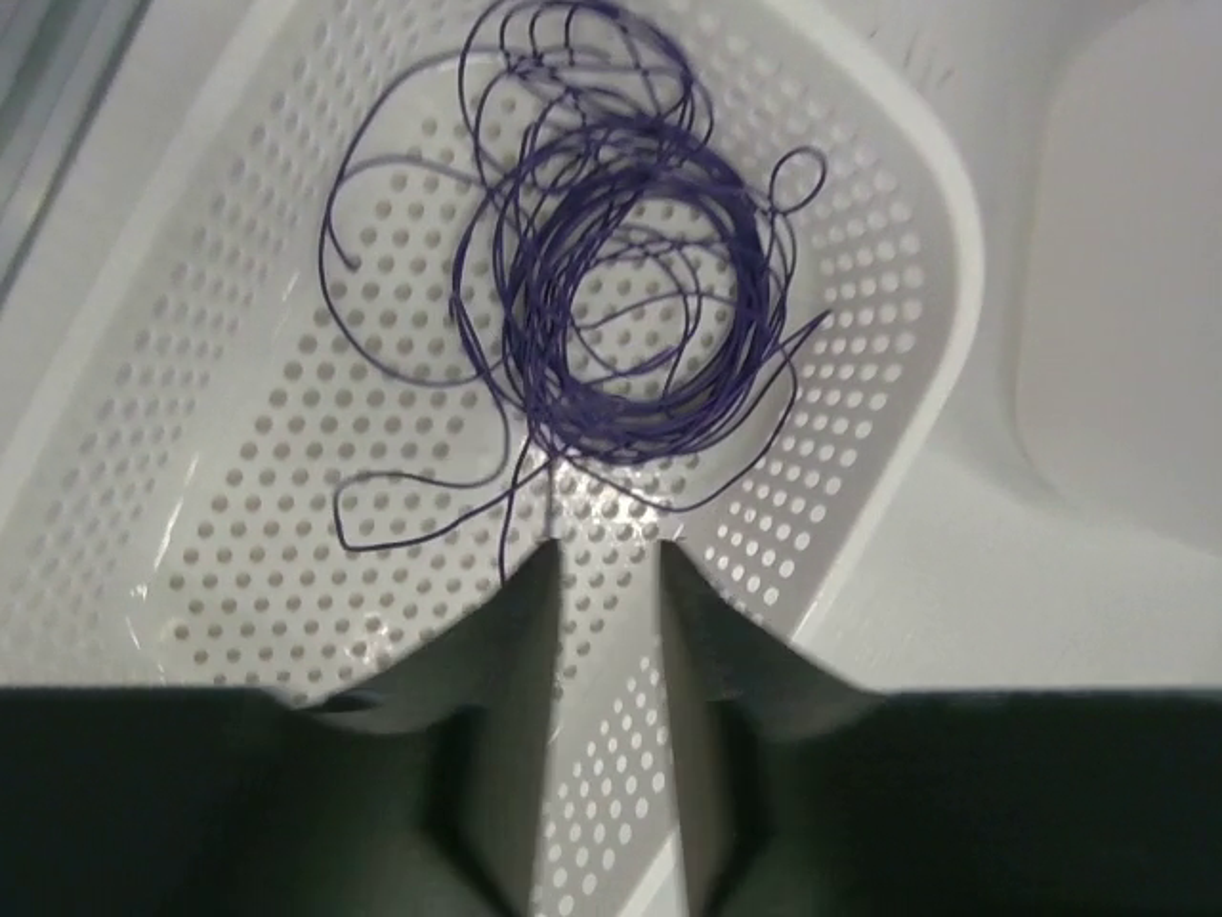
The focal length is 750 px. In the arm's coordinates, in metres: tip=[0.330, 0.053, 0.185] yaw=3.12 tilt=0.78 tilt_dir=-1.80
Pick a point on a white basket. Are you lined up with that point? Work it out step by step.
White basket: at (201, 409)
Spot straight below the gripper: (531, 463)
Error right in the image ≈ -0.124 m
Error up in the image ≈ 0.024 m
Image right, in the arm's axes = (cos(yaw), sin(yaw)) = (cos(3.12), sin(3.12)) = (-1.000, 0.022)
Image up, in the arm's axes = (-sin(yaw), cos(yaw)) = (-0.022, -1.000)
Move = error right · image right + error up · image up = -0.124 · (-1.000, 0.022) + 0.024 · (-0.022, -1.000) = (0.123, -0.027) m
Target = tip + move = (0.330, 0.053) + (0.123, -0.027) = (0.453, 0.026) m
Distance to move = √(0.123² + (-0.027)²) = 0.126 m
Lined up (within 0.02 m)? 0.126 ≥ 0.02, so no
